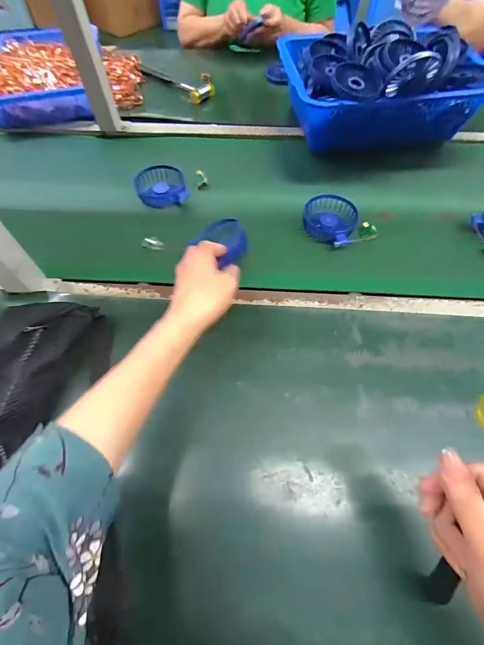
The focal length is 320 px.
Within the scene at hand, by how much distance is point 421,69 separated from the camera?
51.2cm

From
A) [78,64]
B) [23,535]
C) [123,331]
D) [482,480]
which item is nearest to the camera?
[23,535]

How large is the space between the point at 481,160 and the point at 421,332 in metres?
0.517

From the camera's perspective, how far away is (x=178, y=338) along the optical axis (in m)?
0.304

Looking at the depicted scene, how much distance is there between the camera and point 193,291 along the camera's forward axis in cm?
33.4

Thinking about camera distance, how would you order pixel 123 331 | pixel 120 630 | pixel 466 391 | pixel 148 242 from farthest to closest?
1. pixel 148 242
2. pixel 123 331
3. pixel 466 391
4. pixel 120 630

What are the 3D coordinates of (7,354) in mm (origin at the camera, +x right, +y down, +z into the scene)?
(-265, 37, 364)

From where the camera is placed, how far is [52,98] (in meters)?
0.665

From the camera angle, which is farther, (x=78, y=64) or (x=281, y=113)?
(x=281, y=113)

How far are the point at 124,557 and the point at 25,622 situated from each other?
17.4 cm

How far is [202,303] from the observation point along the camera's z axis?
329 millimetres

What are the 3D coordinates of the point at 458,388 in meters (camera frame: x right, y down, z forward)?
(0.261, 0.080, 0.389)

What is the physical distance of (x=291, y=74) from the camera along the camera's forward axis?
0.587 meters

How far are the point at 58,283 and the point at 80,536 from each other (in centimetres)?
36.3

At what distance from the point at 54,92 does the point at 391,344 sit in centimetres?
81.3

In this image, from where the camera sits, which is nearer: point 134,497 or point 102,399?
point 102,399

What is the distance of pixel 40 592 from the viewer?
0.606 ft

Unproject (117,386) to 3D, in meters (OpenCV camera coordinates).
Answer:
(-0.102, 0.053, 0.265)

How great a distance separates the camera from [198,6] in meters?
0.899

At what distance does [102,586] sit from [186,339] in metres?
0.245

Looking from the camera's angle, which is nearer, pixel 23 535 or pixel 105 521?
pixel 23 535

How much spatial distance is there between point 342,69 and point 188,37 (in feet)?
2.083

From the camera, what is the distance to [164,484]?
37.3 centimetres
